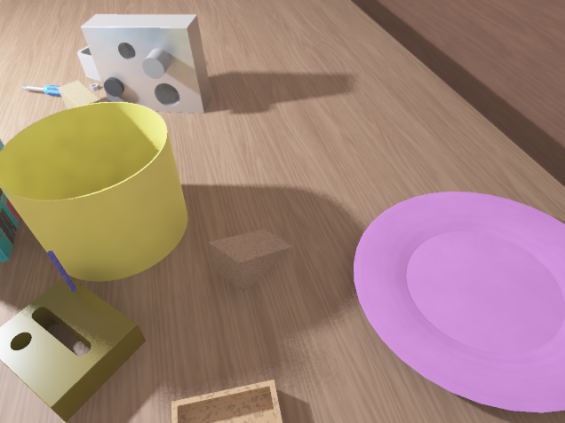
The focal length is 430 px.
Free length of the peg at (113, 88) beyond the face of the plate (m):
0.008
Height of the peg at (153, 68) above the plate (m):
0.029
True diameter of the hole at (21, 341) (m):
0.017
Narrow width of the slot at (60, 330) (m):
0.014
